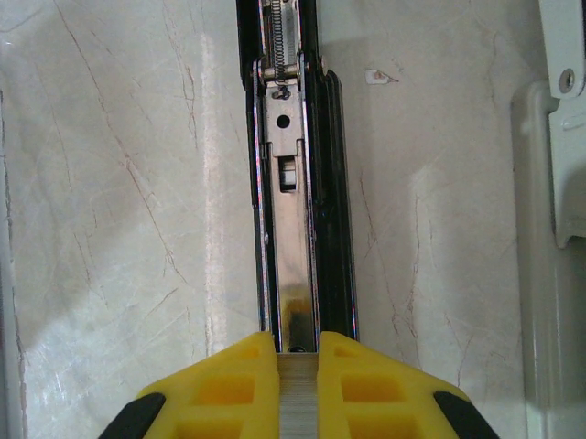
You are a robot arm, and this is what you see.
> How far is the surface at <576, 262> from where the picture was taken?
About 4.1 inches.
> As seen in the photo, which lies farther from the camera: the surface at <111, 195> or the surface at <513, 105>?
The surface at <111, 195>.
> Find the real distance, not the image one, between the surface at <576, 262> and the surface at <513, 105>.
About 2.0 inches.
